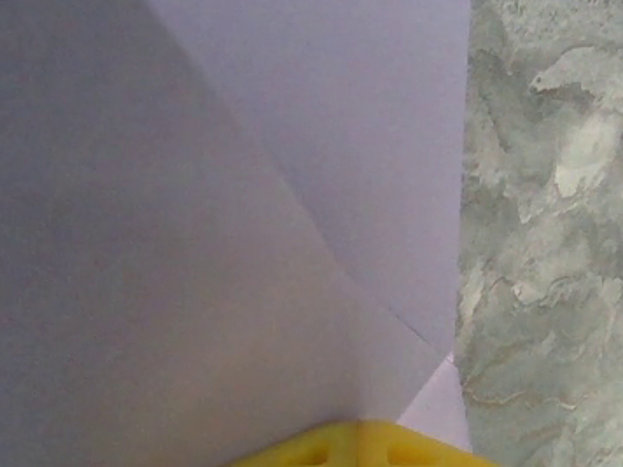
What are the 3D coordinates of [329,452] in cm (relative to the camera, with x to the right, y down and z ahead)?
(0.2, 2.6, 8.1)

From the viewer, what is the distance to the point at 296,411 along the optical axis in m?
0.084

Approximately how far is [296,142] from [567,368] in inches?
3.94

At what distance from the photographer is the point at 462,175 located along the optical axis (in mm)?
96

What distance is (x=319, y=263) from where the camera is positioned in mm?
79

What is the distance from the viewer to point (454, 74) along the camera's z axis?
87mm

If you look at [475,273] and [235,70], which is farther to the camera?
[475,273]

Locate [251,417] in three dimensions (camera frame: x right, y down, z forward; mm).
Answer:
(-7, 21, 79)

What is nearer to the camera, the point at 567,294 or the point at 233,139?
the point at 233,139

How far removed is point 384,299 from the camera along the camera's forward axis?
0.091 metres

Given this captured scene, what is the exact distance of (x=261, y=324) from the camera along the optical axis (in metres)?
0.076

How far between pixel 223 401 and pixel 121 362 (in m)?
0.014

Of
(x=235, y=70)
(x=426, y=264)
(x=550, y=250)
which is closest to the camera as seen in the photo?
(x=235, y=70)

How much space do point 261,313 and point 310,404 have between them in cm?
1.7

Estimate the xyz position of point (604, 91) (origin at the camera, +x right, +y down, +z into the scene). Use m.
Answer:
(0.053, -0.025, 0.120)

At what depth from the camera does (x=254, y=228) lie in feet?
0.233

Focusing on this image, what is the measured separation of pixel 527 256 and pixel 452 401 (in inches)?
1.10

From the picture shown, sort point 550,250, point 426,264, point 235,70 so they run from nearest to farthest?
point 235,70 < point 426,264 < point 550,250

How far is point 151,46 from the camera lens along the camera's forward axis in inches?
2.25

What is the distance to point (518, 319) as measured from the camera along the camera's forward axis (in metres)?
0.122

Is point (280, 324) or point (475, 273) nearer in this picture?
point (280, 324)

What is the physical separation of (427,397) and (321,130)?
52 millimetres

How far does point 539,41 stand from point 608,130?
0.113 feet
